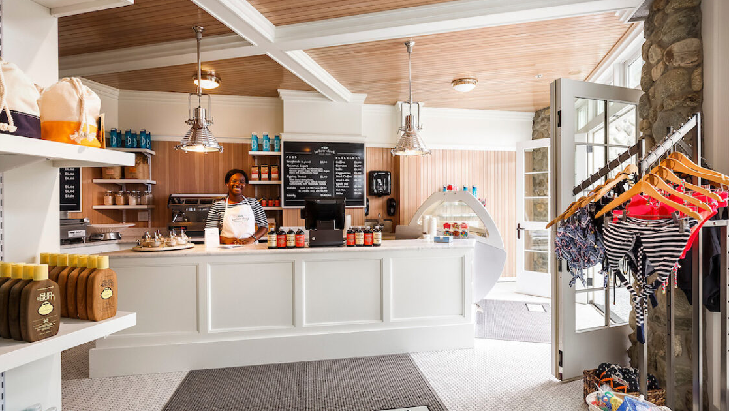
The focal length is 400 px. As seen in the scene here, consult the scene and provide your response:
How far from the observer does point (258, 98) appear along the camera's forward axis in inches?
224

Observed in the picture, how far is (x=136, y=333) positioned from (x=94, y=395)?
47 cm

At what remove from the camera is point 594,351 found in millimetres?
2858

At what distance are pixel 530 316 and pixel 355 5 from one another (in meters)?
3.73

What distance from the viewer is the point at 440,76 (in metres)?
4.71

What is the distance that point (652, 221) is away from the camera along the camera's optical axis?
174 centimetres

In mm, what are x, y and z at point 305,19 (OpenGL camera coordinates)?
(-496, 1556, -3348)

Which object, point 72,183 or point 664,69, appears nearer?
point 664,69

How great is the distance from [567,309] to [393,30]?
2518 mm

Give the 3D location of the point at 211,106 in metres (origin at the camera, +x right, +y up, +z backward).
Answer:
(-2.13, 1.39, -5.60)

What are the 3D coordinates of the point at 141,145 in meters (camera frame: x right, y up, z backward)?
(-2.89, 0.77, -5.22)

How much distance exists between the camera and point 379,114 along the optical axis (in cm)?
612

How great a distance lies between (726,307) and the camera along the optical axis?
1877 millimetres

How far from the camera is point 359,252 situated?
338 centimetres

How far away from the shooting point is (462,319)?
3.53 meters

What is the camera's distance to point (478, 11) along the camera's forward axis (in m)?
2.99

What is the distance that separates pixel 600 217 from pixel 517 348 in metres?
1.89

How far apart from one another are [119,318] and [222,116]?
482 centimetres

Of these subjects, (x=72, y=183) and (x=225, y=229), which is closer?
(x=225, y=229)

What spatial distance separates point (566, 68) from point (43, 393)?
16.7ft

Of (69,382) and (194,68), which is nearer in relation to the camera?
(69,382)

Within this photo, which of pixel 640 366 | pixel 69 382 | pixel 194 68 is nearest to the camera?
pixel 640 366

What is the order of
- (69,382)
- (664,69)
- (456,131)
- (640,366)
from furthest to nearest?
1. (456,131)
2. (69,382)
3. (664,69)
4. (640,366)
